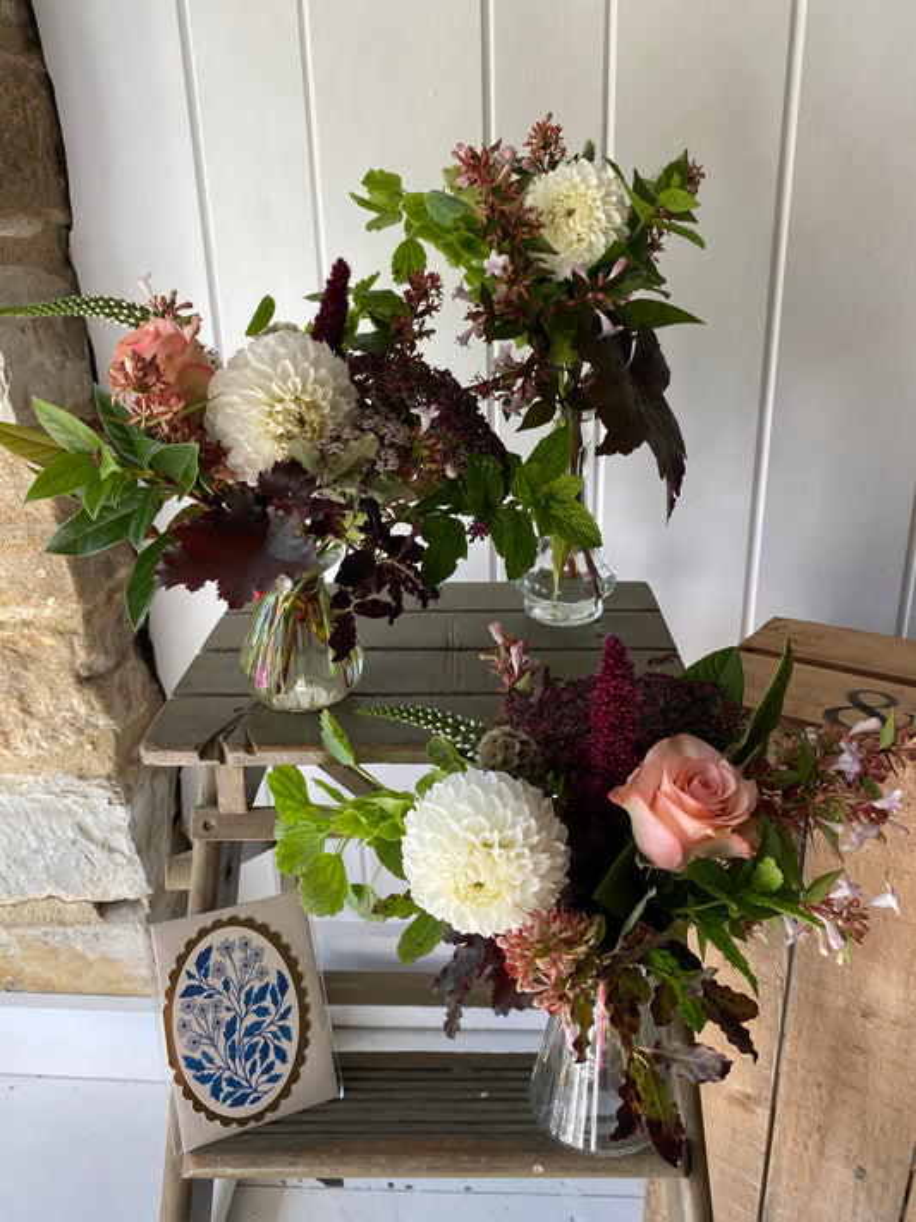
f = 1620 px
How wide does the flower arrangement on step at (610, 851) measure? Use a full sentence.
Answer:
The real width of the flower arrangement on step at (610, 851) is roughly 359 mm.
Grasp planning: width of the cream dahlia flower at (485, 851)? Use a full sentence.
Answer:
The breadth of the cream dahlia flower at (485, 851) is about 95 mm.
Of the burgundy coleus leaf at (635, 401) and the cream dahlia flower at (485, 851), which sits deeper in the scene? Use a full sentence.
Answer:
In this photo, of the burgundy coleus leaf at (635, 401) and the cream dahlia flower at (485, 851), the more distant one is the burgundy coleus leaf.
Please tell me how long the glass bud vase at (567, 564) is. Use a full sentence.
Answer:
The overall length of the glass bud vase at (567, 564) works out to 161 mm.
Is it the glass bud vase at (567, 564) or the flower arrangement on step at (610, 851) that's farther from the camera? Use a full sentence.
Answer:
Of the pair the glass bud vase at (567, 564) and the flower arrangement on step at (610, 851), the one farther out is the glass bud vase.
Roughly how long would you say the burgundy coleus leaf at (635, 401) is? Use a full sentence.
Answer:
The actual length of the burgundy coleus leaf at (635, 401) is close to 130 mm.
